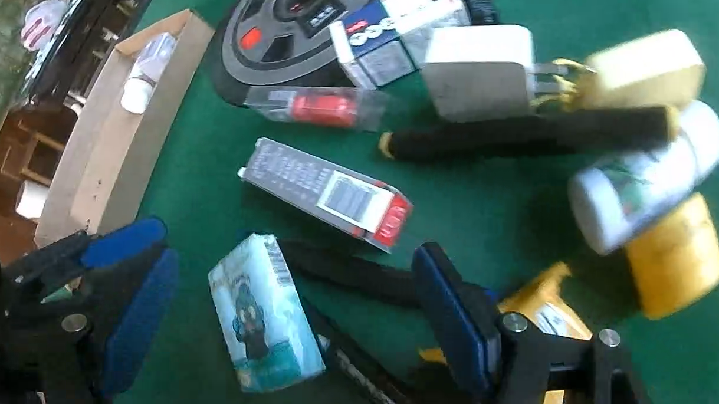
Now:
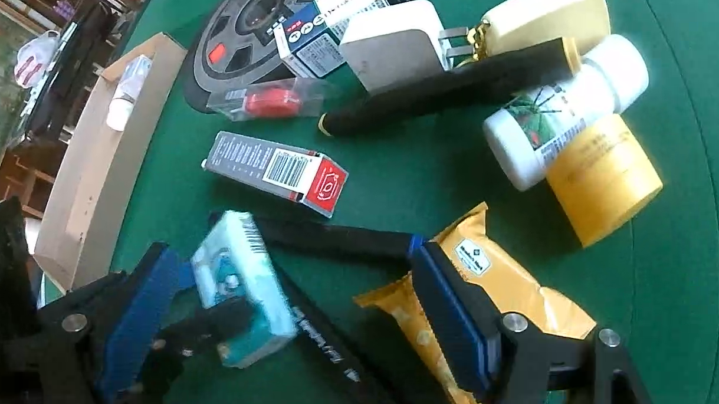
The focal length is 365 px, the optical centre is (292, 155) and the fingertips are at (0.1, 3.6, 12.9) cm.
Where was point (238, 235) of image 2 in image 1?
[263, 263]
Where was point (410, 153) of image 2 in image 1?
[481, 192]
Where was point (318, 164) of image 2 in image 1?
[388, 200]
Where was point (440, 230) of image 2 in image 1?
[516, 289]
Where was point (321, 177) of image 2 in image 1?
[389, 213]
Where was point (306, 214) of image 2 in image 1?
[362, 249]
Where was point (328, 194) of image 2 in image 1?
[392, 230]
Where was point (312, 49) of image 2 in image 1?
[377, 56]
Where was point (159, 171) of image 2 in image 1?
[179, 164]
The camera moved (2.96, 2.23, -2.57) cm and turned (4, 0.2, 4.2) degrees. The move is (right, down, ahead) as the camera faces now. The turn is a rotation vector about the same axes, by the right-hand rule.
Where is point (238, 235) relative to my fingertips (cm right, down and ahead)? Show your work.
Same point in image 1: (263, 263)
Lens distortion: small
Without the rotation = (263, 263) rotated by (-4, -0.2, -4.2) degrees = (270, 293)
Shift in y = 293 − 235 = 58 px
Pixels from centre = 293 − 155 = 138 px
Depth = (focal length × move down − pixels from centre × move ahead) ÷ shift = (365 × 2.23 − 138 × (-2.57)) ÷ 58 = (813.95 − (-354.66)) ÷ 58 = 1168.61 ÷ 58 = 20.1 cm
Right of the camera = (x − centre x) × depth ÷ focal length = (238 − 292) × 20.1 ÷ 365 = -3.0 cm
Down from the camera = (y − centre y) × depth ÷ focal length = (235 − 155) × 20.1 ÷ 365 = 4.4 cm
From the fingertips = (right, down, depth) − fingertips = (-3.0, 4.4, 20.1) − (0.1, 3.6, 12.9) = (-3.1, 0.8, 7.2) cm
Between the fingers? no
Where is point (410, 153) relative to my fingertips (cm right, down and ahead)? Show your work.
Same point in image 1: (481, 192)
Lens distortion: too large to triangulate
Depth ≈ 18.4 cm
Right of the camera ≈ 6.1 cm
Down from the camera ≈ -0.1 cm
From the fingertips = (right, down, depth) − fingertips = (6.1, -0.1, 18.4) − (0.1, 3.6, 12.9) = (6.0, -3.7, 5.5) cm
Between the fingers? no
